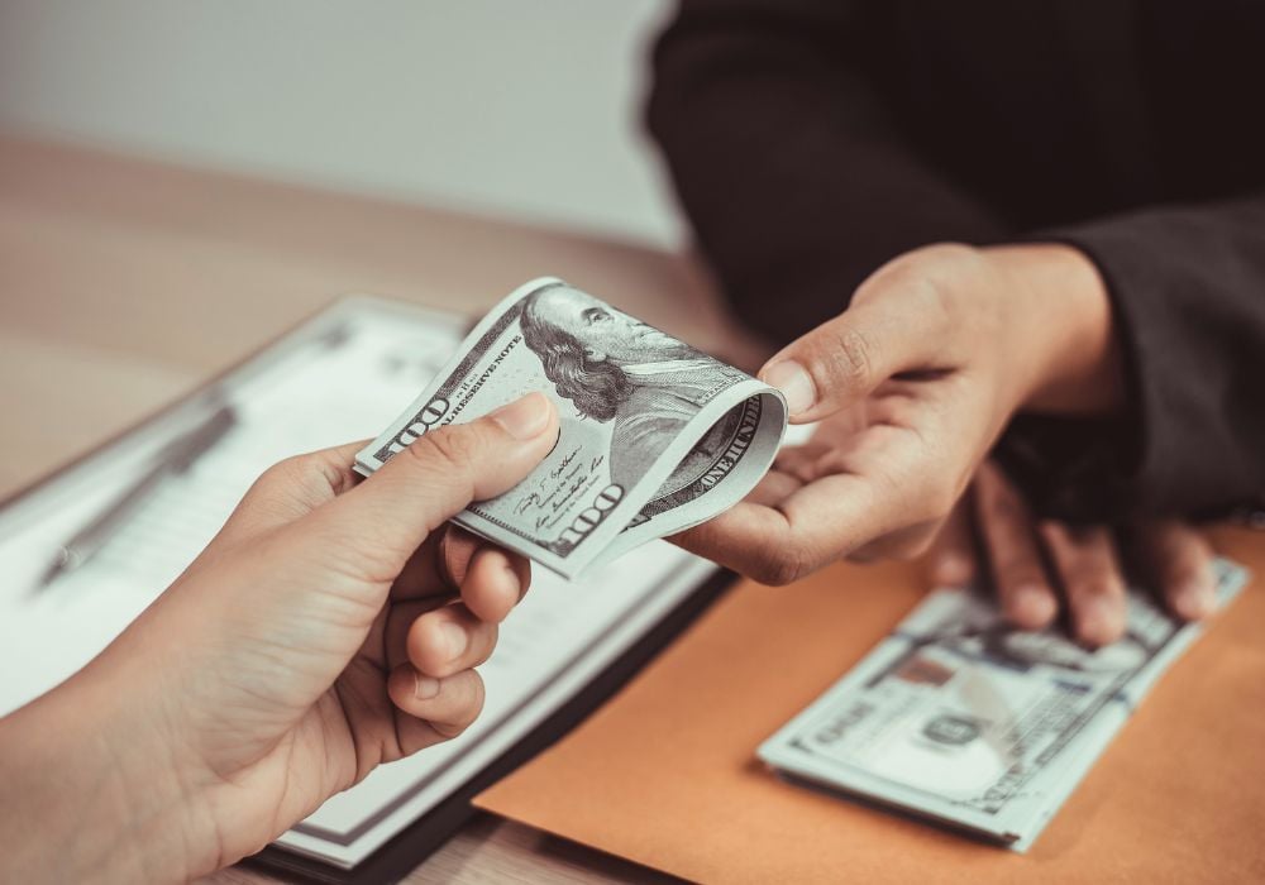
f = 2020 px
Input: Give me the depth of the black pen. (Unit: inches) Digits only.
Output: 28.3
